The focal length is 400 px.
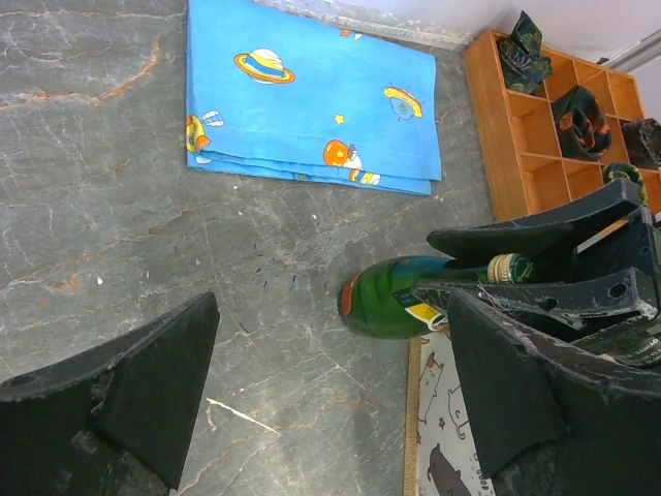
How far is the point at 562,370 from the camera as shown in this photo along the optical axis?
77 millimetres

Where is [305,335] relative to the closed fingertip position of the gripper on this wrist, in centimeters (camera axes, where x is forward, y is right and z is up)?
(21.4, -2.6, -6.0)

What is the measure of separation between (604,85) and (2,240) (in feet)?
2.551

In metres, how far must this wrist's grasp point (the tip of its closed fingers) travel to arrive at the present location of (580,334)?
0.143

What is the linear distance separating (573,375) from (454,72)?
543 millimetres

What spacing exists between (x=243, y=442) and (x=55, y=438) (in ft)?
0.943

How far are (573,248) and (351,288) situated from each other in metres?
0.177

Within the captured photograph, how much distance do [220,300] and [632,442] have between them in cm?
31.4

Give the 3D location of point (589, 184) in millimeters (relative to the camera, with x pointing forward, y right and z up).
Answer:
(565, 357, 89)

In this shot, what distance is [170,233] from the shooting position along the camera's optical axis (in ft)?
1.086

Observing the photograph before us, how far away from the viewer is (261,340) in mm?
345

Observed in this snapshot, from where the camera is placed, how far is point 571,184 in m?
0.581

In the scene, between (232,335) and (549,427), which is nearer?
(549,427)

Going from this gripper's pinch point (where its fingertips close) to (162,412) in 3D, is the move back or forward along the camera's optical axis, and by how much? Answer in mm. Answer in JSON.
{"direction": "back", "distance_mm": 47}

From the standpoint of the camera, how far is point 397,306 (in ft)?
0.990

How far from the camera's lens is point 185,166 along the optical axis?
0.348m

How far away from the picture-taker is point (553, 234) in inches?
9.55

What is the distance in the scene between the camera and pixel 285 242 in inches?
14.75

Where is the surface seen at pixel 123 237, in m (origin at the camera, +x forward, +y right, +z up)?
(0.314, -0.167, 0.008)

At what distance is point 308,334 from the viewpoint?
1.198 ft

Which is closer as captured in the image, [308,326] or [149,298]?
[149,298]

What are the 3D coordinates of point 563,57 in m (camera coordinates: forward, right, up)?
(0.581, 0.330, 0.276)

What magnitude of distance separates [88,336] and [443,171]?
1.308ft

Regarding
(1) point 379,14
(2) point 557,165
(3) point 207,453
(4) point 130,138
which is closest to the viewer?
(3) point 207,453

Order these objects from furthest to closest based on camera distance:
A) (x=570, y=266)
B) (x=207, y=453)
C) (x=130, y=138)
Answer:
(x=130, y=138), (x=207, y=453), (x=570, y=266)

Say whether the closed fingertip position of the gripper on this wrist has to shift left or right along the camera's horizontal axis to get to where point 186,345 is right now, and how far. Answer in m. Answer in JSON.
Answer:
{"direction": "left", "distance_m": 0.042}
